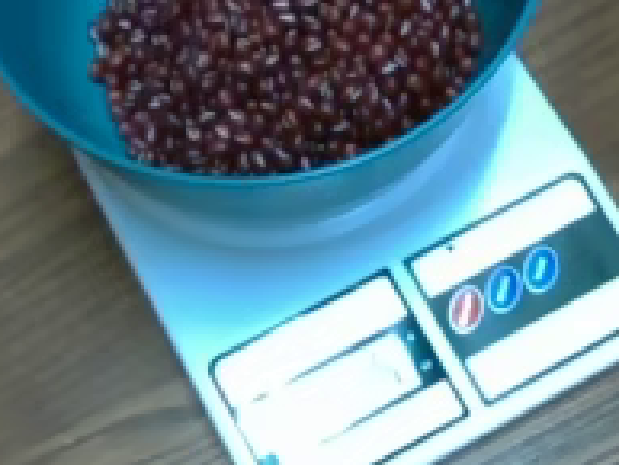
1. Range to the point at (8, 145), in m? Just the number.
0.403
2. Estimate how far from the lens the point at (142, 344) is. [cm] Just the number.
36.7
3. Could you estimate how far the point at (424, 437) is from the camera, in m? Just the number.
0.332
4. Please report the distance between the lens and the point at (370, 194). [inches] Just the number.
12.8
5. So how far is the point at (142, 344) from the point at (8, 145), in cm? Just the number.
9.7
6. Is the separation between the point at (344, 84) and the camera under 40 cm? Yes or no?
yes
